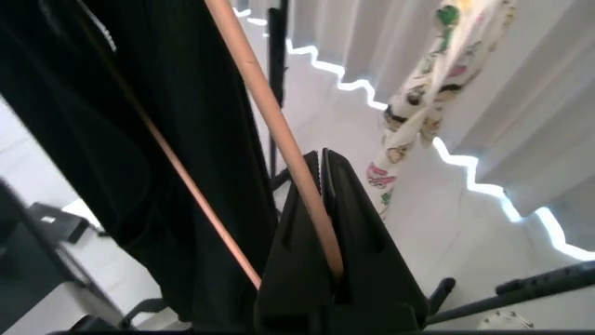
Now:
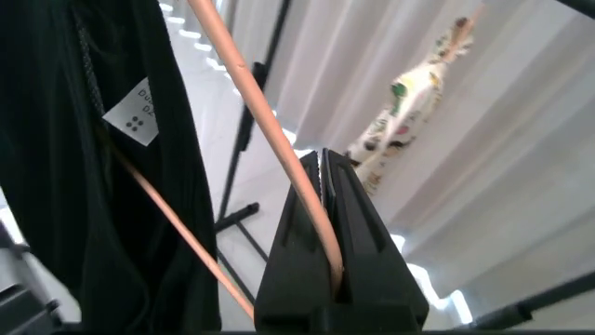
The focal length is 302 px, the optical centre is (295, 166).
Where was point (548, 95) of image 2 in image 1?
out of view
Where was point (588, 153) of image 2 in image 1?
out of view
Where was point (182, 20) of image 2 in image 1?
out of view
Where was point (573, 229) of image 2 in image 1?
out of view
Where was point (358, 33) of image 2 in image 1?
out of view
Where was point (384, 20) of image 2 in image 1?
out of view
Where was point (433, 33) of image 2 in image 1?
out of view
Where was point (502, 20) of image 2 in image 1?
out of view
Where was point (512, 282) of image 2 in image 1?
out of view
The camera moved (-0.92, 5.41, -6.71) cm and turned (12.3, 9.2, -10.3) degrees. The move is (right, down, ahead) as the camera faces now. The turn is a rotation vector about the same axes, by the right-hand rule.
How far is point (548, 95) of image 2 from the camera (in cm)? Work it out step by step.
Match in image 1: out of view, so can't triangulate
Depth by eye ~ 82.7 cm
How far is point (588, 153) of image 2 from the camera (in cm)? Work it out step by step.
Match in image 1: out of view, so can't triangulate
Depth by eye ~ 81.2 cm
